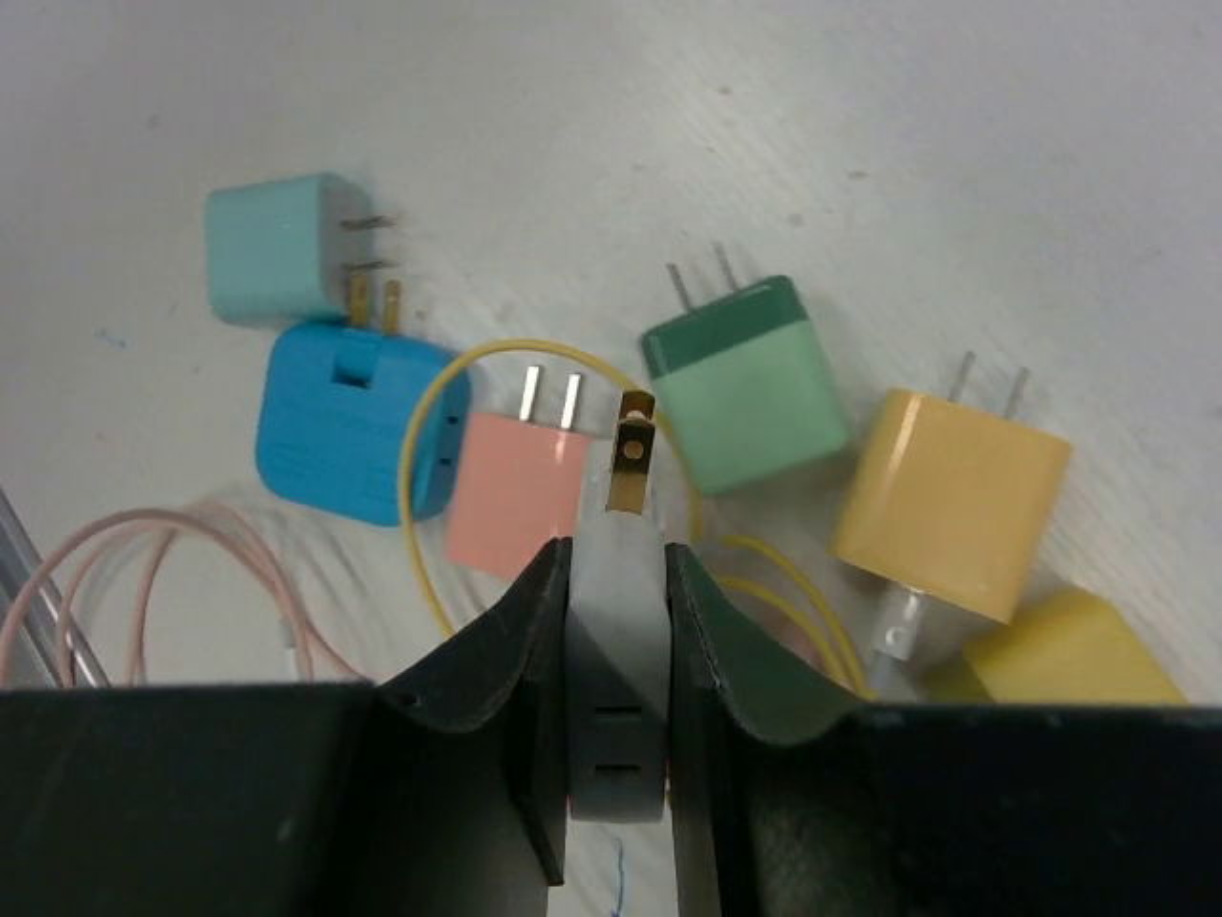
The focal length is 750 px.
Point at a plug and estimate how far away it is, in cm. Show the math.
Pixel: (287, 239)
Edge pixels: (207, 252), (373, 246)
Size in pixels = sqrt((373 - 207)^2 + (252 - 246)^2) = 166 px
Real size: about 4.8 cm
Depth = focal length * real size / size in pixels = 750 * 4.8 / 166 = 21.7 cm
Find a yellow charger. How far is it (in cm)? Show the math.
Pixel: (957, 486)
Edge pixels: (850, 492), (1031, 559)
Size in pixels = sqrt((1031 - 850)^2 + (559 - 492)^2) = 193 px
Real size: about 4.0 cm
Depth = focal length * real size / size in pixels = 750 * 4.0 / 193 = 15.5 cm
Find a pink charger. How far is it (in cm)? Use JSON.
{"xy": [516, 497], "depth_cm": 19.6}
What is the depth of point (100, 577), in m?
0.278
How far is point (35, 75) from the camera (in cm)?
28.3
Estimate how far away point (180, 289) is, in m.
0.264
